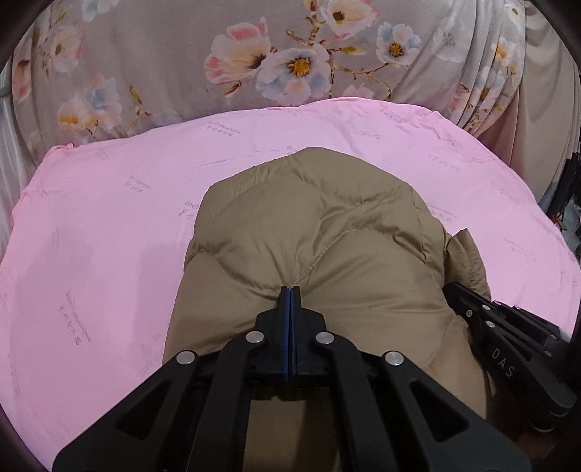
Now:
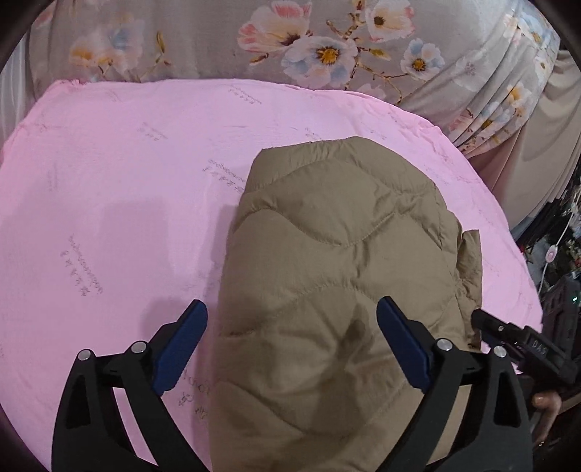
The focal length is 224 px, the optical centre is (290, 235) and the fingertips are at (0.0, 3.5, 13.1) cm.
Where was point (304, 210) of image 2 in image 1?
[232, 249]
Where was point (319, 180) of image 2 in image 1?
[252, 209]
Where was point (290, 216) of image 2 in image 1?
[220, 257]
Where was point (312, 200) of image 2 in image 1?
[240, 235]
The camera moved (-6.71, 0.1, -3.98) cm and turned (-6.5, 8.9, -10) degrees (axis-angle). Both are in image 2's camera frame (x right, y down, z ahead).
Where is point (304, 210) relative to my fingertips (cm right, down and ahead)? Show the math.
In image 1: (232, 249)
Lens distortion: small
With the camera's turn undone = (232, 249) rotated by (6.5, -8.9, 10) degrees = (194, 210)
Parallax in x = 194 - 304 = -110 px
Pixels from centre = 194 - 290 = -96 px
Depth = (focal length · move right - pixels from centre · move ahead) / parallax = (224 · (-6.71) - (-96) · (-3.98)) / (-110) = (-1503.04 - 382.08) / (-110) = -1885.12 / (-110) = 17.1 cm
Right of the camera = (x - centre x) · depth / focal length = (304 - 290) · 17.1 / 224 = 1.1 cm
Down from the camera = (y - centre y) · depth / focal length = (210 - 235) · 17.1 / 224 = -1.9 cm
From the fingertips = (right, down, depth) - fingertips = (1.1, -1.9, 17.1) - (0.0, 3.5, 13.1) = (1.1, -5.4, 4.0) cm
If I closed now, would that point be between the fingertips? no
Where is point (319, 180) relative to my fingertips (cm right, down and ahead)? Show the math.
In image 1: (252, 209)
Lens distortion: small
With the camera's turn undone = (252, 209) rotated by (6.5, -8.9, 10) degrees = (222, 172)
Parallax in x = 222 - 319 = -97 px
Pixels from centre = 222 - 290 = -68 px
Depth = (focal length · move right - pixels from centre · move ahead) / parallax = (224 · (-6.71) - (-68) · (-3.98)) / (-97) = (-1503.04 - 270.64) / (-97) = -1773.68 / (-97) = 18.3 cm
Right of the camera = (x - centre x) · depth / focal length = (319 - 290) · 18.3 / 224 = 2.4 cm
Down from the camera = (y - centre y) · depth / focal length = (180 - 235) · 18.3 / 224 = -4.5 cm
From the fingertips = (right, down, depth) - fingertips = (2.4, -4.5, 18.3) - (0.0, 3.5, 13.1) = (2.4, -8.0, 5.2) cm
If I closed now, would that point be between the fingertips? no
